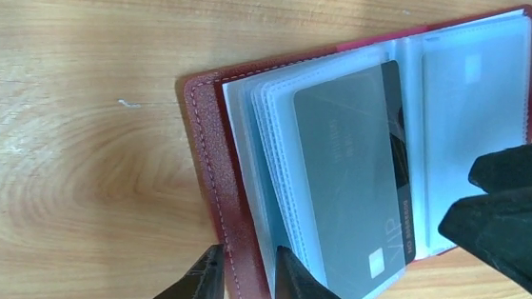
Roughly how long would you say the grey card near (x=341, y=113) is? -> 8.5 centimeters.
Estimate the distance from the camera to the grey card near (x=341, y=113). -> 14.0 centimeters.
